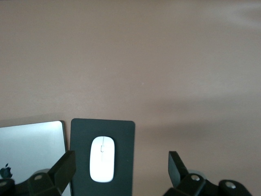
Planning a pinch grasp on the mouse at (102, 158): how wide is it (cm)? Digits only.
6.0
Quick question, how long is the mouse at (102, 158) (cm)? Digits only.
11.3
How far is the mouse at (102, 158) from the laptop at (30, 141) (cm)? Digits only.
18.3
